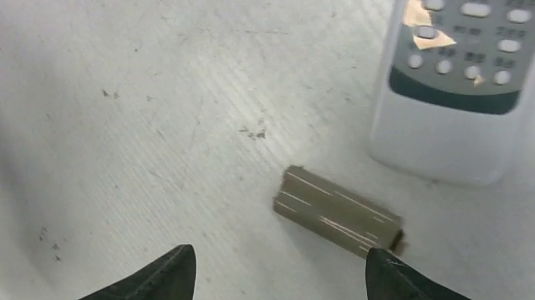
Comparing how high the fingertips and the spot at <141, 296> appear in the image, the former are higher.
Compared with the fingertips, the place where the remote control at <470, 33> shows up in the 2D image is higher.
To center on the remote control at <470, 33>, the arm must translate right.
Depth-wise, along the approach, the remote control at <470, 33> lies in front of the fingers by 2 inches.
